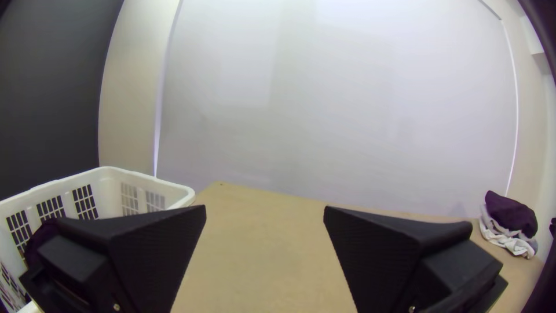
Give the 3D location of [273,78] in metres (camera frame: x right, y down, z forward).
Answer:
(0.032, -0.276, 0.636)

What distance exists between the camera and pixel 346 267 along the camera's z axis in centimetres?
7.9

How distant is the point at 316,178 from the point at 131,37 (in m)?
1.15

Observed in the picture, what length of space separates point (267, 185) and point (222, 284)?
516 mm

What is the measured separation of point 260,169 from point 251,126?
153 millimetres

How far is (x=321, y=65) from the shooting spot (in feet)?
1.94

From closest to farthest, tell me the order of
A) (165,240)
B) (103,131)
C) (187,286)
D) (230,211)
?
(165,240) < (187,286) < (230,211) < (103,131)

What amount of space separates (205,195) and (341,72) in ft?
1.82

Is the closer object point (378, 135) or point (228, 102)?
point (378, 135)

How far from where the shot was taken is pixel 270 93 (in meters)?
0.65

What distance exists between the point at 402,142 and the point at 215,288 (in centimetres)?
69.8

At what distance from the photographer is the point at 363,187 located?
0.64 metres

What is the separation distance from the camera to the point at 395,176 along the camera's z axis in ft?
1.98

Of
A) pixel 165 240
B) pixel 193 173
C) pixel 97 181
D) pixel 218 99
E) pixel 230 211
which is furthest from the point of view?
pixel 193 173

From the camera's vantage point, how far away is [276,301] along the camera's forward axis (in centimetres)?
18.5

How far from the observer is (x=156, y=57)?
0.72 meters

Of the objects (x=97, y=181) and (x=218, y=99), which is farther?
(x=218, y=99)

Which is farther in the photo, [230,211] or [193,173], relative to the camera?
[193,173]

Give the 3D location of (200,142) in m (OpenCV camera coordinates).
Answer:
(-0.243, -0.067, 0.739)

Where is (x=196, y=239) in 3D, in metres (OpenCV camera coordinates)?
(-0.034, 0.040, 0.092)

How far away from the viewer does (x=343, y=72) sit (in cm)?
58.1

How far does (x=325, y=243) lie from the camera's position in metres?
0.31

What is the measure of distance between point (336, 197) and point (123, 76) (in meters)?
1.16
